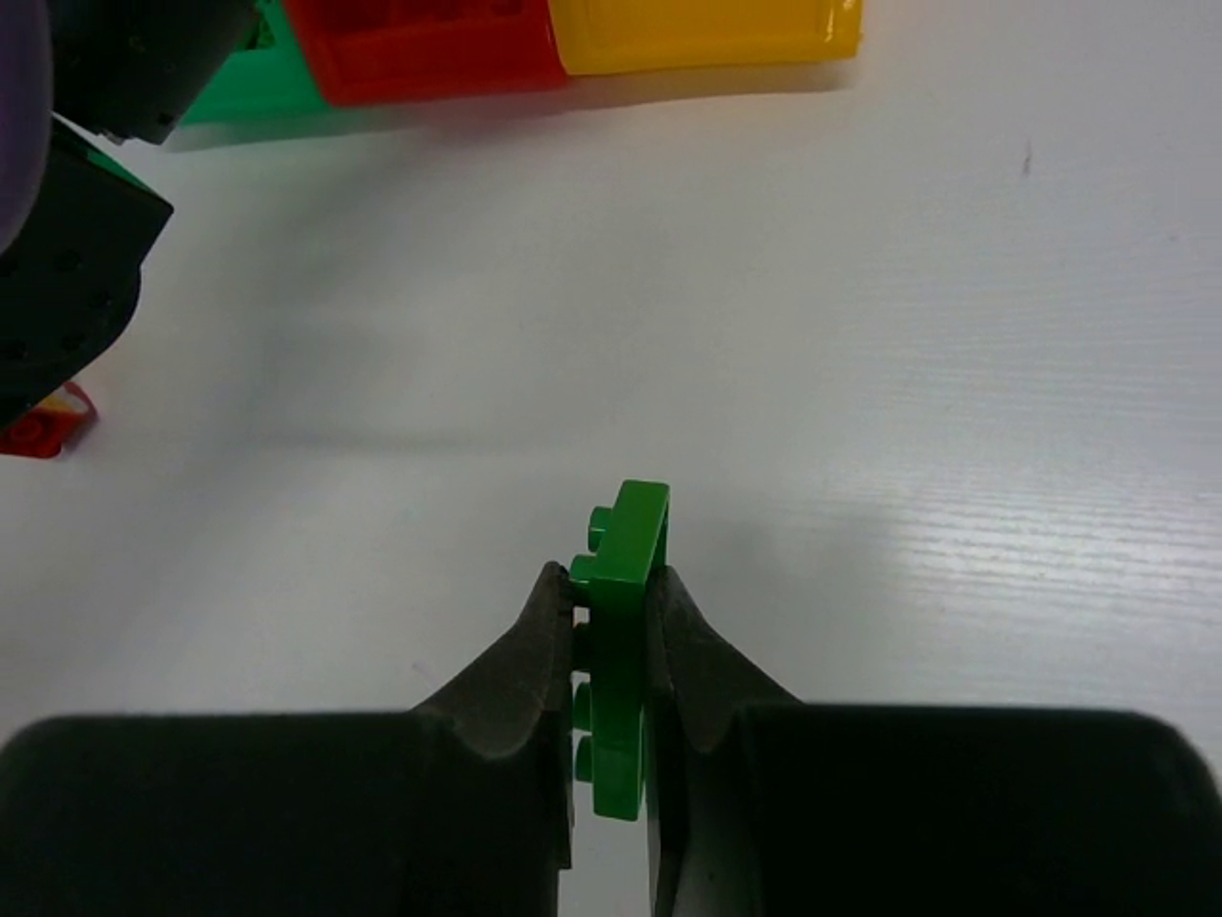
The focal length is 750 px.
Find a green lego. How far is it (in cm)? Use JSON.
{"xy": [608, 577], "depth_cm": 12.9}
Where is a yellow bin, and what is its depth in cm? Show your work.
Location: (604, 37)
Edges: (556, 37), (860, 37)
Apparent span = 860 - 556 = 304 px
True span ≈ 11.9 cm
Depth = focal length × true span / apparent span = 750 × 11.9 / 304 = 29.4 cm
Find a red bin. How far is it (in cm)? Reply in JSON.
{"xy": [371, 48], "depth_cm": 32.8}
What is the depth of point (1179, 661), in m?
0.254
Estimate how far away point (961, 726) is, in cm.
3.4
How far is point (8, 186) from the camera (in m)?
0.169
